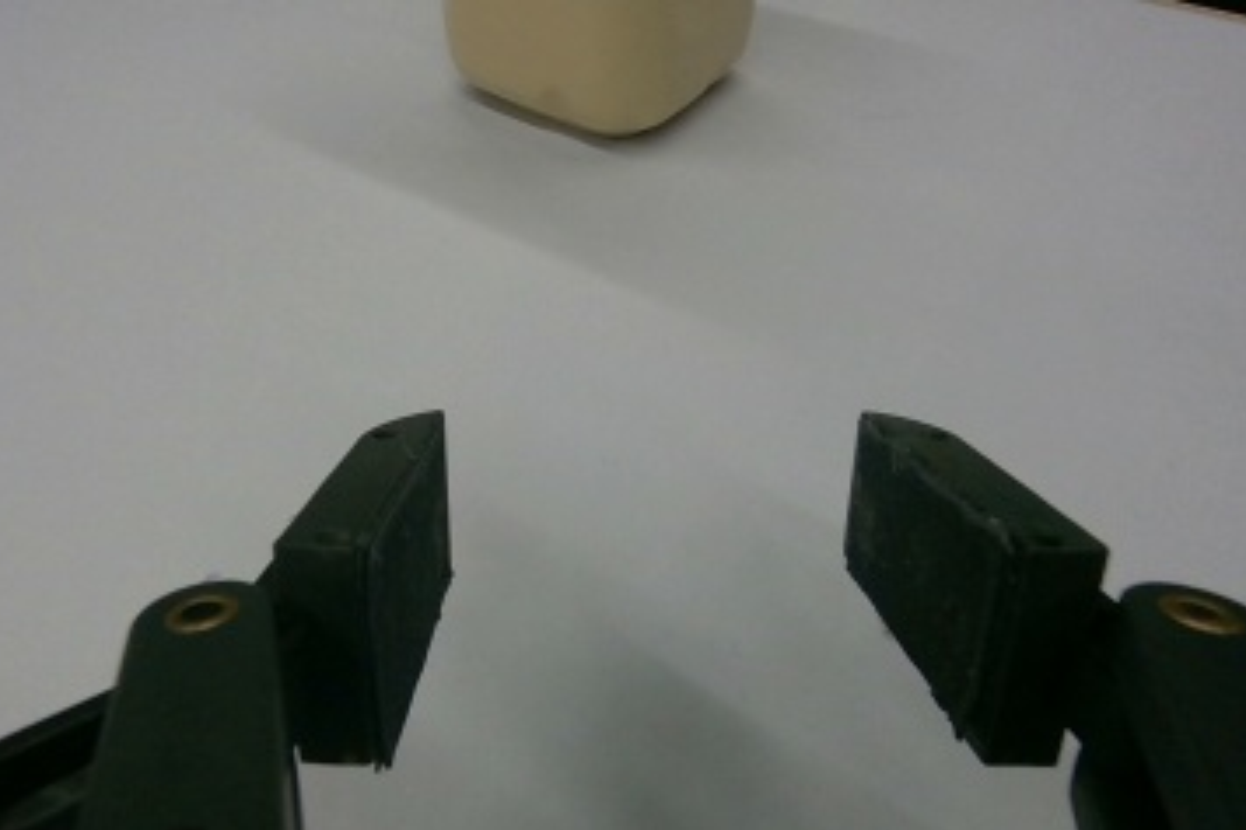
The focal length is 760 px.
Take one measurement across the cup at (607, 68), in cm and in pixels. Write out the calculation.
Physical span ≈ 8.9 cm
Edge pixels: (456, 68), (733, 68)
Apparent span = 733 − 456 = 277 px
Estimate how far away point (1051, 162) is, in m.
0.235
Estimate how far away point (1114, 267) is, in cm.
20.2
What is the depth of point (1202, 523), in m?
0.150
